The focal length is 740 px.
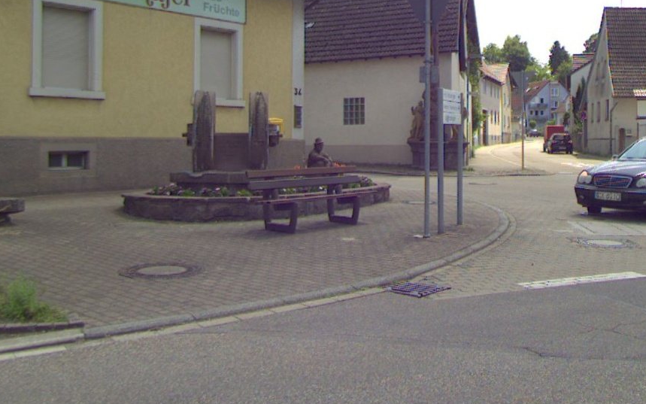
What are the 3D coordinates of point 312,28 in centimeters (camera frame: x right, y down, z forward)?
(-40, -676, 2989)

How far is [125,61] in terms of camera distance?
1521 cm

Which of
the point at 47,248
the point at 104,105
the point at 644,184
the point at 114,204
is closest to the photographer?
the point at 47,248

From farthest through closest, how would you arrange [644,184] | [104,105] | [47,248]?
[104,105], [644,184], [47,248]

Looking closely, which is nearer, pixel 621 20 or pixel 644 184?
pixel 644 184

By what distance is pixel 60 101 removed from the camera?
1436 cm

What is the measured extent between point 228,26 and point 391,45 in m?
10.6

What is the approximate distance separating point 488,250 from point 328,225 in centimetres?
239

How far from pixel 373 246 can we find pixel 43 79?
8625mm

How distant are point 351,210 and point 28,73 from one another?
23.1ft

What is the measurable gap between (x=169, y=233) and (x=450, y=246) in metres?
3.41

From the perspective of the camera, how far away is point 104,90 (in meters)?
15.0

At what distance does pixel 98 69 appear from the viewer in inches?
584

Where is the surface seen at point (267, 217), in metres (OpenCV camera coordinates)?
(-0.71, 0.19, 9.99)

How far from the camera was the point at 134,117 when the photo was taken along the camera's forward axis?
15465mm

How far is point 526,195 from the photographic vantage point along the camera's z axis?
47.5 feet

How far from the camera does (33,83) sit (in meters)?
13.9

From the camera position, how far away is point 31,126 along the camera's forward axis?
14.0m

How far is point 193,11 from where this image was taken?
53.3ft

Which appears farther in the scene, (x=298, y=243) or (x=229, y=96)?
(x=229, y=96)

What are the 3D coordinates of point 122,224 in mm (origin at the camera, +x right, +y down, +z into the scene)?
(-2567, 254, 10076)

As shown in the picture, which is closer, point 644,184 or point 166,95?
point 644,184

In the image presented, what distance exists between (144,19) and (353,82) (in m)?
13.4
